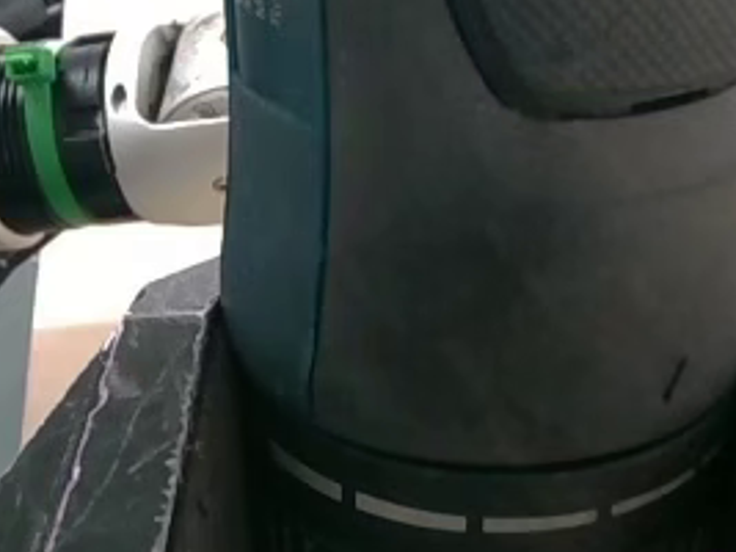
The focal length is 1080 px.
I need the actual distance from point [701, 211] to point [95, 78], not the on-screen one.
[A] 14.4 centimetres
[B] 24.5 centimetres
B
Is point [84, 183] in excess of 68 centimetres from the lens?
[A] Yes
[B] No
B
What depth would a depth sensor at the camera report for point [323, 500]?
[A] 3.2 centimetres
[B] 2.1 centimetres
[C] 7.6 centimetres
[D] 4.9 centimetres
C
